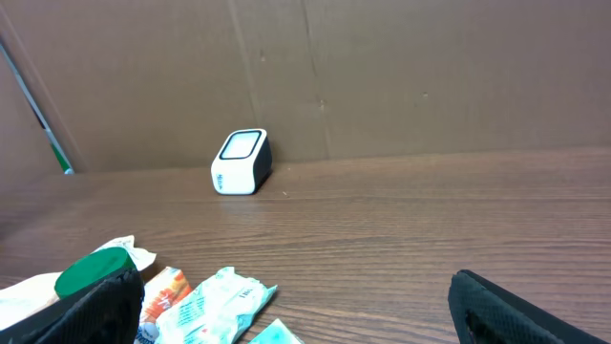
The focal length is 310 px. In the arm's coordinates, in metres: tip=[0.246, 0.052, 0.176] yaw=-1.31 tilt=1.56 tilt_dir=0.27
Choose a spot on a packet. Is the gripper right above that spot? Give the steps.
Packet: pixel (211, 316)
Spot straight below the gripper: below the image
Gap right in the image ≈ -0.122 m
Gap up in the image ≈ 0.140 m
Image right, in the arm's axes = (cos(yaw), sin(yaw)) = (cos(-1.31), sin(-1.31)) = (0.258, -0.966)
Image up, in the arm's axes = (-sin(yaw), cos(yaw)) = (0.966, 0.258)
Move = gap right * image right + gap up * image up = -0.122 * (0.258, -0.966) + 0.140 * (0.966, 0.258) = (0.104, 0.154) m
New position = tip + move = (0.246, 0.052) + (0.104, 0.154) = (0.350, 0.206) m
Distance to move = sqrt(0.104^2 + 0.154^2) = 0.186 m
Lined up (within 0.02 m)? 0.186 >= 0.02, so no
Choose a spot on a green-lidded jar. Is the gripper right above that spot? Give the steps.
Green-lidded jar: pixel (98, 264)
Spot straight below the gripper: below the image
Gap right in the image ≈ -0.230 m
Gap up in the image ≈ 0.167 m
Image right, in the arm's axes = (cos(yaw), sin(yaw)) = (cos(-1.31), sin(-1.31)) = (0.258, -0.966)
Image up, in the arm's axes = (-sin(yaw), cos(yaw)) = (0.966, 0.258)
Move = gap right * image right + gap up * image up = -0.230 * (0.258, -0.966) + 0.167 * (0.966, 0.258) = (0.102, 0.265) m
New position = tip + move = (0.246, 0.052) + (0.102, 0.265) = (0.348, 0.317) m
Distance to move = sqrt(0.102^2 + 0.265^2) = 0.284 m
Lined up (within 0.02 m)? 0.284 >= 0.02, so no
